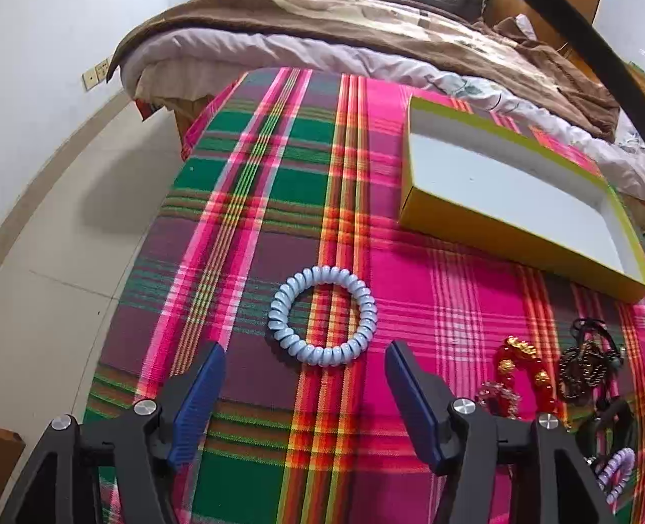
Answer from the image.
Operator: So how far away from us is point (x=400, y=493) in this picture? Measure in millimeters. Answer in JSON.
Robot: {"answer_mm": 109}
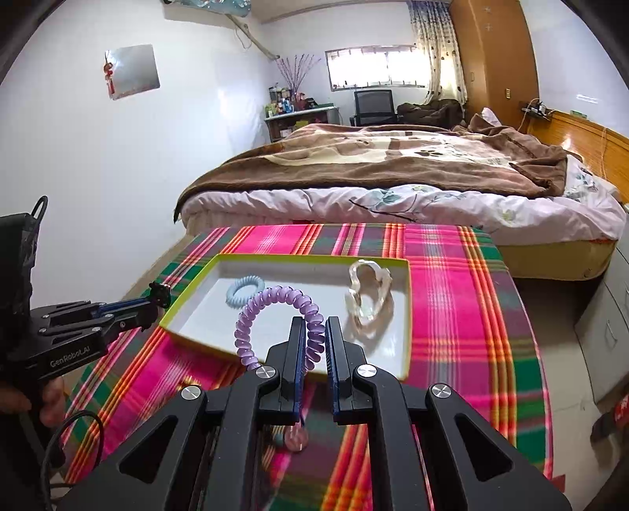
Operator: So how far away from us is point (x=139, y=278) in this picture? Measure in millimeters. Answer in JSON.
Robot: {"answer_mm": 1220}
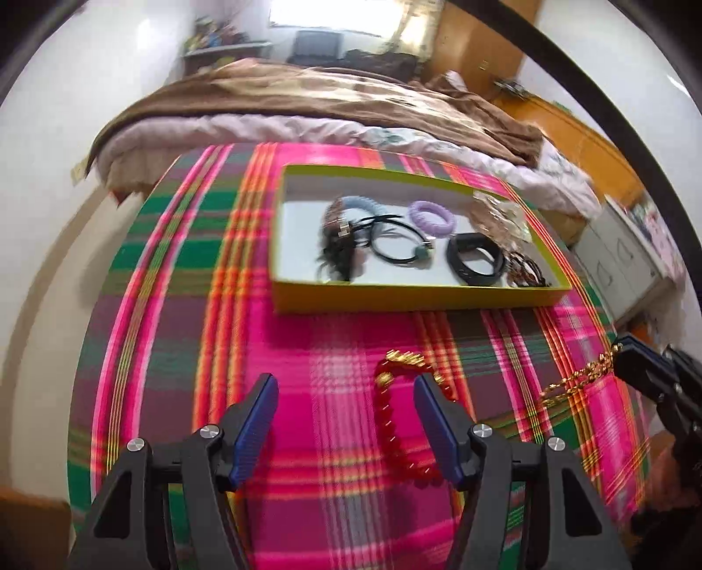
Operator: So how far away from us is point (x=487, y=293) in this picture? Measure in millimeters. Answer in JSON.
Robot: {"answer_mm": 182}
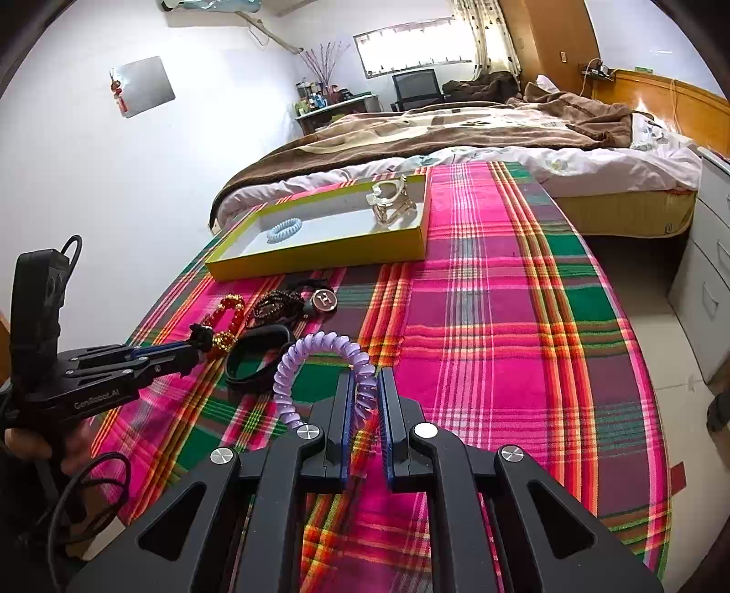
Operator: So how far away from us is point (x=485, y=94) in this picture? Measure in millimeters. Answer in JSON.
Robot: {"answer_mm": 1672}
